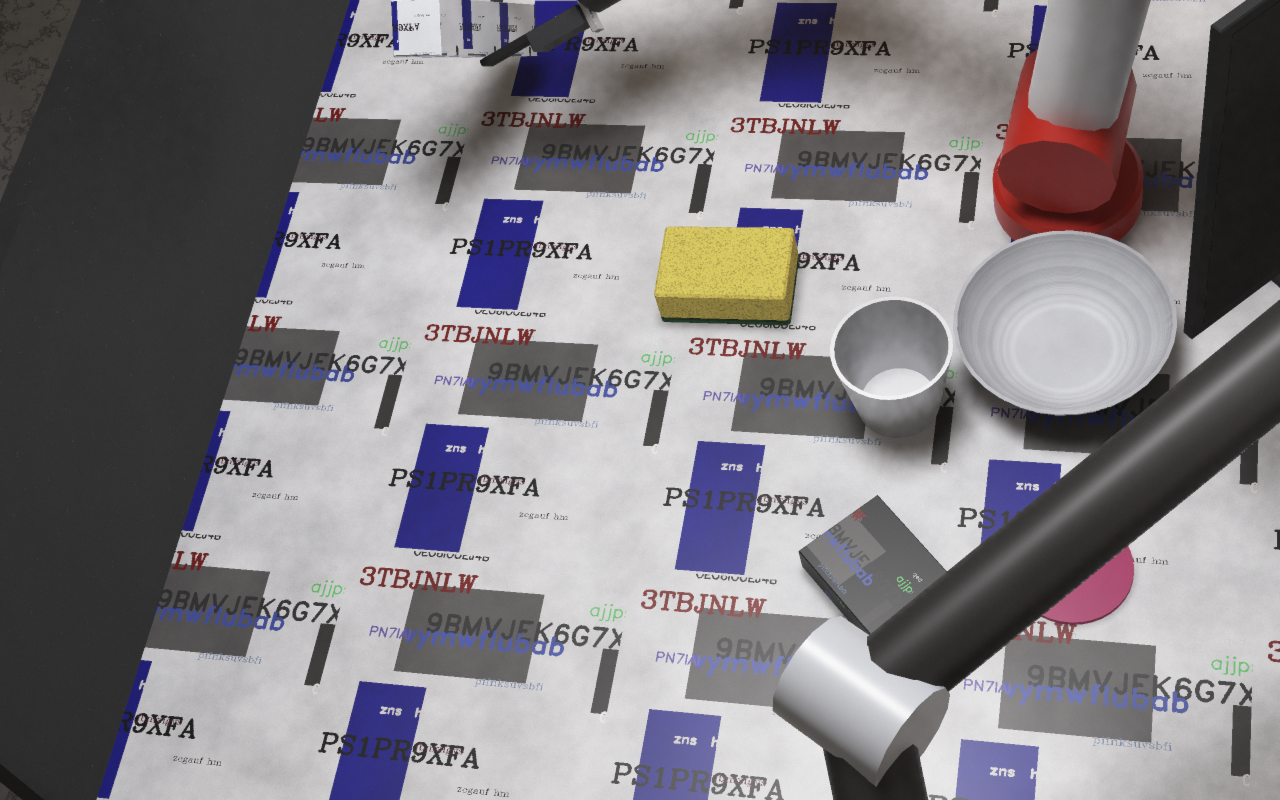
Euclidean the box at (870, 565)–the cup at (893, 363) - 0.2m
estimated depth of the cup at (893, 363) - 1.5m
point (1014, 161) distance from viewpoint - 1.5m
